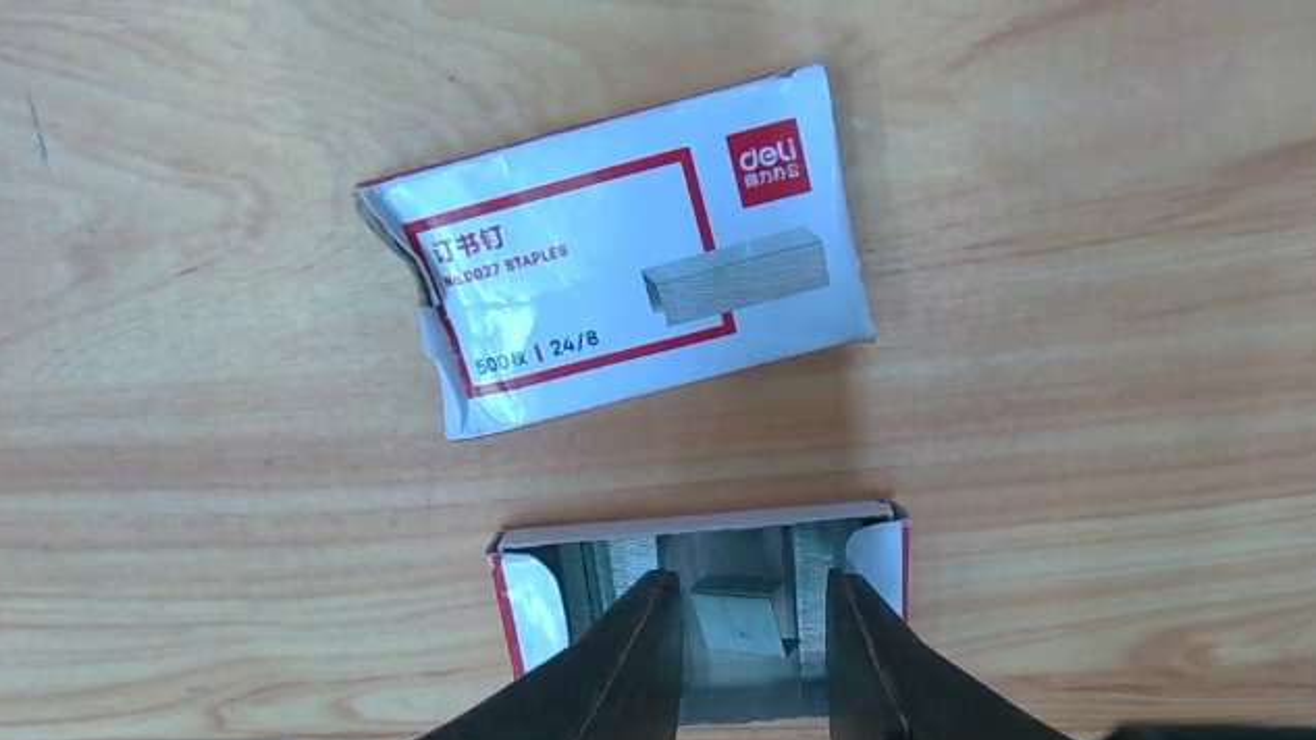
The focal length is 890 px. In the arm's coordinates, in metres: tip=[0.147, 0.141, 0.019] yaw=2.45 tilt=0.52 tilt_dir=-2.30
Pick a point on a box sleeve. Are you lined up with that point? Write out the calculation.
Box sleeve: pixel (633, 250)
Where the gripper would land: (719, 586)
Gap right in the picture ≈ -0.011 m
Gap up in the picture ≈ 0.057 m
Picture right, in the arm's axes = (cos(yaw), sin(yaw)) = (cos(2.45), sin(2.45)) = (-0.770, 0.638)
Picture up, in the arm's axes = (-sin(yaw), cos(yaw)) = (-0.638, -0.770)
Move = gap right * picture right + gap up * picture up = -0.011 * (-0.770, 0.638) + 0.057 * (-0.638, -0.770) = (-0.028, -0.051) m
Goal = tip + move = (0.147, 0.141) + (-0.028, -0.051) = (0.119, 0.090) m
Distance to move = sqrt((-0.028)^2 + (-0.051)^2) = 0.058 m
Lined up (within 0.02 m)? 0.058 >= 0.02, so no
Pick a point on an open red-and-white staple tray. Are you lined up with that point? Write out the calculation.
Open red-and-white staple tray: pixel (531, 612)
Where the gripper would land: (719, 586)
Gap right in the picture ≈ -0.032 m
Gap up in the picture ≈ -0.002 m
Picture right, in the arm's axes = (cos(yaw), sin(yaw)) = (cos(2.45), sin(2.45)) = (-0.770, 0.638)
Picture up, in the arm's axes = (-sin(yaw), cos(yaw)) = (-0.638, -0.770)
Move = gap right * picture right + gap up * picture up = -0.032 * (-0.770, 0.638) + (-0.002) * (-0.638, -0.770) = (0.026, -0.019) m
Goal = tip + move = (0.147, 0.141) + (0.026, -0.019) = (0.173, 0.122) m
Distance to move = sqrt(0.026^2 + (-0.019)^2) = 0.032 m
Lined up (within 0.02 m)? 0.032 >= 0.02, so no
